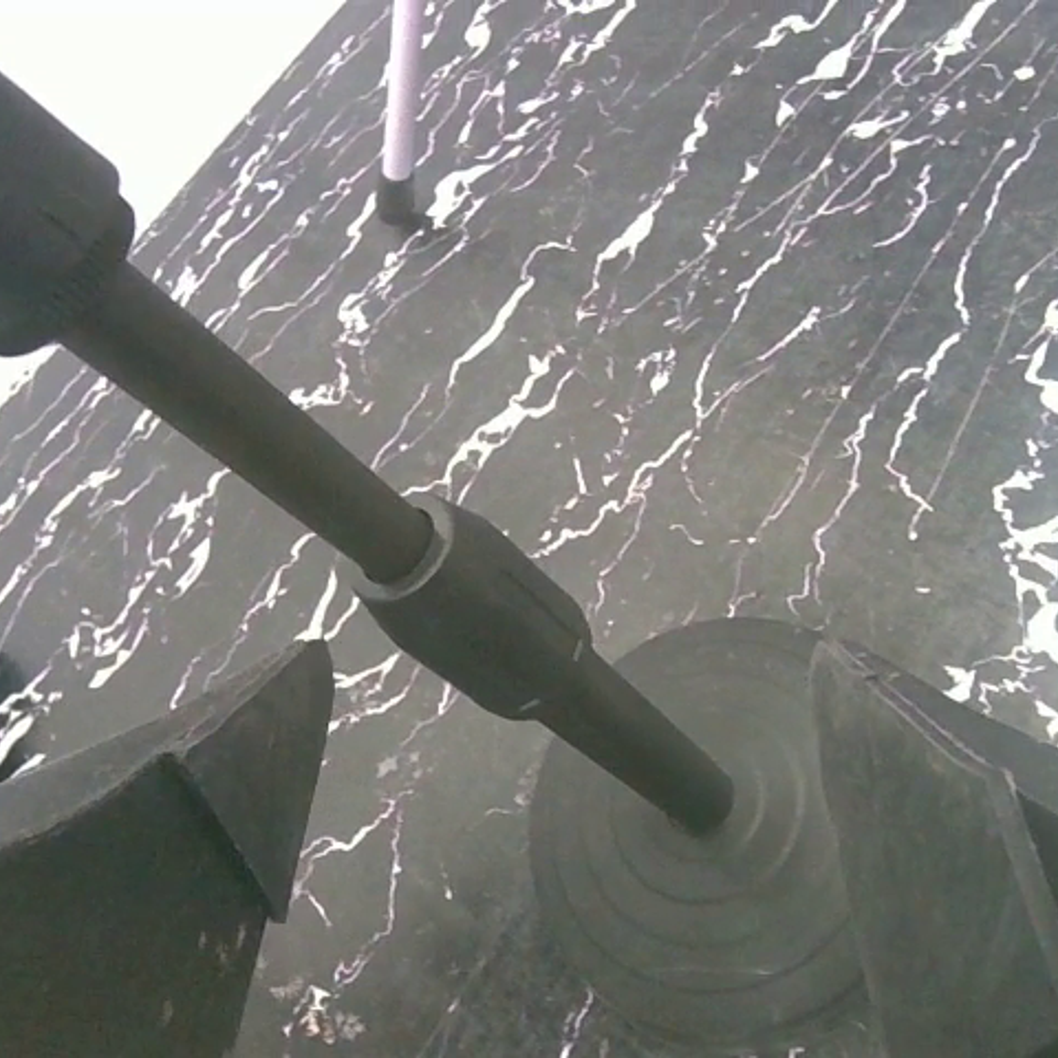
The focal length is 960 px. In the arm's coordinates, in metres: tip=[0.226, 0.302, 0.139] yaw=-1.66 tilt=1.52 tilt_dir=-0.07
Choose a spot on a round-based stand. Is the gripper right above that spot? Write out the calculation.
Round-based stand: at (693, 920)
Going straight down, the gripper lands at: (790, 876)
Error right in the picture ~ -0.027 m
Error up in the picture ~ -0.007 m
Picture right, in the arm's axes = (cos(yaw), sin(yaw)) = (cos(-1.66), sin(-1.66)) = (-0.089, -0.996)
Picture up, in the arm's axes = (-sin(yaw), cos(yaw)) = (0.996, -0.089)
Move = error right * picture right + error up * picture up = -0.027 * (-0.089, -0.996) + (-0.007) * (0.996, -0.089) = (-0.005, 0.028) m
Target = tip + move = (0.226, 0.302) + (-0.005, 0.028) = (0.221, 0.330) m
Distance to move = sqrt((-0.005)**2 + 0.028**2) = 0.028 m
Lined up (within 0.02 m)? 0.028 >= 0.02, so no
